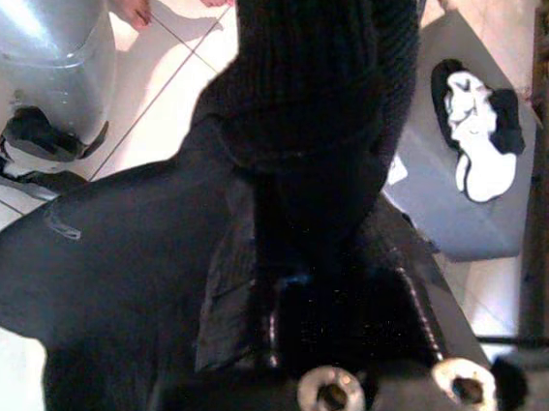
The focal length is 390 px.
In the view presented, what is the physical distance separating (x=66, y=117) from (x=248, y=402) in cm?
35.9

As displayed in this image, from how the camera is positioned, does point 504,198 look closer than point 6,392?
No

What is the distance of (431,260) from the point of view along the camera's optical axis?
65mm

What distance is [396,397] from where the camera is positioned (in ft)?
0.18

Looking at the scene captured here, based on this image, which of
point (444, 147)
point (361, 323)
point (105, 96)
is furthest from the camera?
point (444, 147)

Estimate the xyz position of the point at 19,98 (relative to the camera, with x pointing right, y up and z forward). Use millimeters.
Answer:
(-226, 95, 333)

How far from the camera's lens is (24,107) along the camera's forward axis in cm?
34.4

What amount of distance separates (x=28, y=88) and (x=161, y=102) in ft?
1.93

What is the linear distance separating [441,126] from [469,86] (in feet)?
0.42

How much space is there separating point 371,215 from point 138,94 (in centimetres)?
87.0

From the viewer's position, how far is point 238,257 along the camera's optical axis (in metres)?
0.06

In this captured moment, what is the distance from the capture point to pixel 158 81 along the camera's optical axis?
86.9 cm

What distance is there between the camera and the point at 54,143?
1.208 feet

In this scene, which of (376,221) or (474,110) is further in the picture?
(474,110)

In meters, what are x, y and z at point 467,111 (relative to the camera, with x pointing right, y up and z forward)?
(0.464, 0.227, 0.920)

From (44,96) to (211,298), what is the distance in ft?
1.04

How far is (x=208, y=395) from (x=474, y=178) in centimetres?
98.2

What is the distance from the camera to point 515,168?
100.5 cm

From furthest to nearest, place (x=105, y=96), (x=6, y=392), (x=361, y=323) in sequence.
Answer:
(x=6, y=392) > (x=105, y=96) > (x=361, y=323)

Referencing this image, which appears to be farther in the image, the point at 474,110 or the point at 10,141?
the point at 474,110

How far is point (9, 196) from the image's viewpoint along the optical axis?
0.68 meters

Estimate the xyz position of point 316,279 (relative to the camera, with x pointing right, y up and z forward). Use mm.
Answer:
(7, -12, 61)

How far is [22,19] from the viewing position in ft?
0.72
